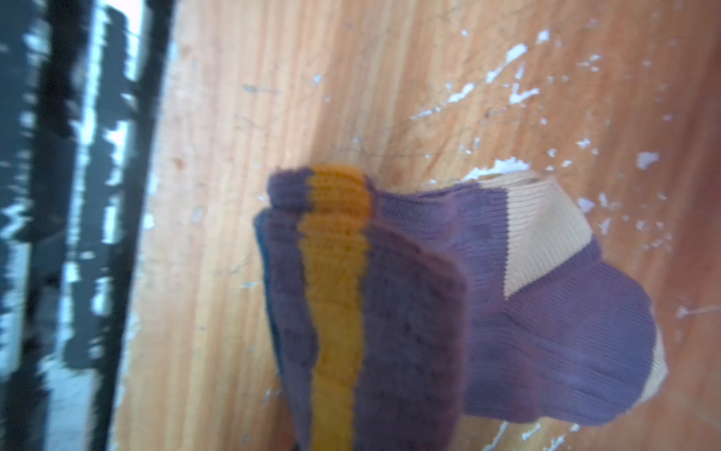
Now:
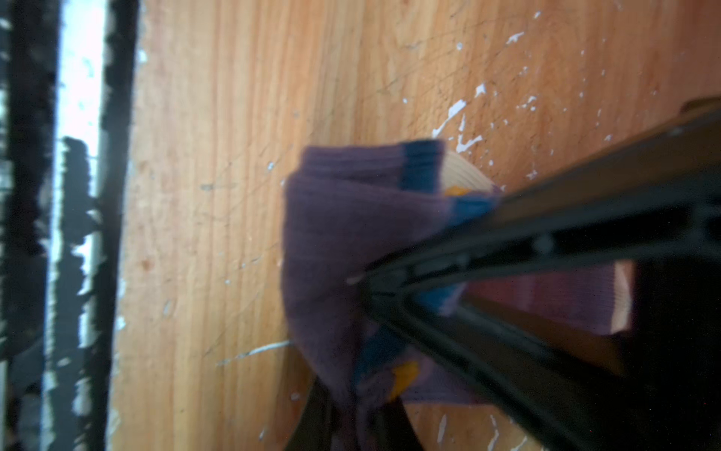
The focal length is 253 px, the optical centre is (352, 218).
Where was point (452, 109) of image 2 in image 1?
[511, 53]
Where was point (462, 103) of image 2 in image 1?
[522, 47]
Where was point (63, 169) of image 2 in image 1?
[103, 42]
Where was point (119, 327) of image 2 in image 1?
[147, 226]
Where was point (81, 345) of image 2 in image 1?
[106, 240]
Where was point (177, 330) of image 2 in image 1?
[205, 240]
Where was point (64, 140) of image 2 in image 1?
[106, 9]
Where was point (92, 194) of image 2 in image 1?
[130, 76]
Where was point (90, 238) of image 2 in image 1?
[124, 125]
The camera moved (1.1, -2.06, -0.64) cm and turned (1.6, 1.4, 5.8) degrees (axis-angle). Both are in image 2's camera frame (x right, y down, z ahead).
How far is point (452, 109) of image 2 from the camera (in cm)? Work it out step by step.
Match in image 1: (511, 53)
Lens distortion: small, but non-square pixels can throw off triangulation
Depth ≈ 11.0 cm
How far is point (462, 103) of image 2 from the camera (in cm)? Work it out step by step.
Match in image 1: (522, 47)
Lens distortion: small, but non-square pixels can throw off triangulation
Depth ≈ 11.2 cm
